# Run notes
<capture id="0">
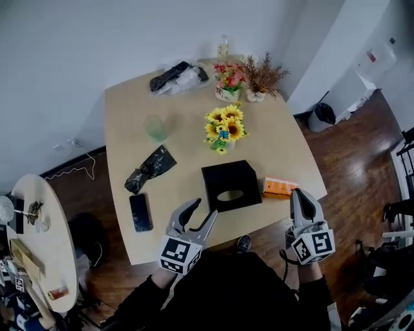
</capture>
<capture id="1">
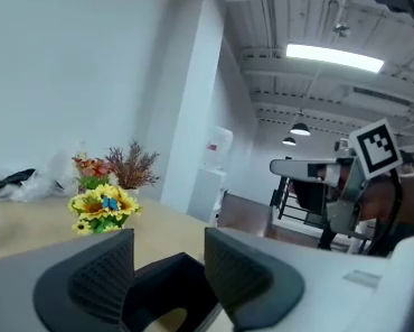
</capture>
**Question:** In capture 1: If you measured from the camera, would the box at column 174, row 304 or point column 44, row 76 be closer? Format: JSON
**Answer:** {"value": "box at column 174, row 304"}

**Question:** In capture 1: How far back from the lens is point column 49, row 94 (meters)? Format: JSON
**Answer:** {"value_m": 0.512}

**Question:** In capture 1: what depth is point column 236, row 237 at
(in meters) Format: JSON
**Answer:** {"value_m": 0.086}

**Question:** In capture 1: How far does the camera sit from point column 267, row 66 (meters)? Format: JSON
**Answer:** {"value_m": 2.729}

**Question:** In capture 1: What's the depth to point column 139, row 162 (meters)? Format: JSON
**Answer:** {"value_m": 0.649}

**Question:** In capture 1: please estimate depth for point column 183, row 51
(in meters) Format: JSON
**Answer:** {"value_m": 1.098}

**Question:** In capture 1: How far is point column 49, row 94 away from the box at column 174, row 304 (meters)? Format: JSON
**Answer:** {"value_m": 0.911}

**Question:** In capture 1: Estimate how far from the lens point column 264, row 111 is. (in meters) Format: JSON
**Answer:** {"value_m": 4.796}

